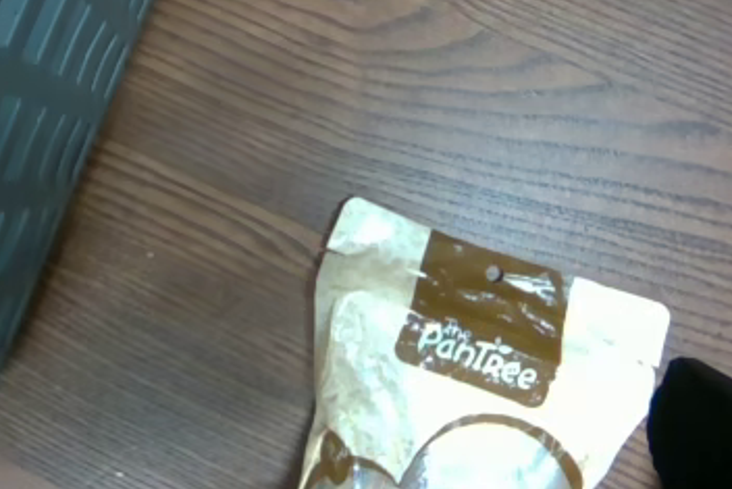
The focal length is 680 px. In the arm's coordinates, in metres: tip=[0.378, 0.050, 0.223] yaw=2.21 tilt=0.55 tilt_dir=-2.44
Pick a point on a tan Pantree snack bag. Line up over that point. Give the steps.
Tan Pantree snack bag: at (483, 373)
Where the gripper would land: (304, 275)
Error right in the picture ≈ 0.080 m
Error up in the picture ≈ -0.041 m
Picture right, in the arm's axes = (cos(yaw), sin(yaw)) = (cos(2.21), sin(2.21)) = (-0.597, 0.803)
Picture up, in the arm's axes = (-sin(yaw), cos(yaw)) = (-0.803, -0.597)
Move = error right × picture right + error up × picture up = 0.080 × (-0.597, 0.803) + (-0.041) × (-0.803, -0.597) = (-0.015, 0.089) m
Target = tip + move = (0.378, 0.050) + (-0.015, 0.089) = (0.363, 0.139) m
Length of the move = √((-0.015)² + 0.089²) = 0.090 m
Lined up before moving (within 0.02 m)? 0.090 ≥ 0.02, so no
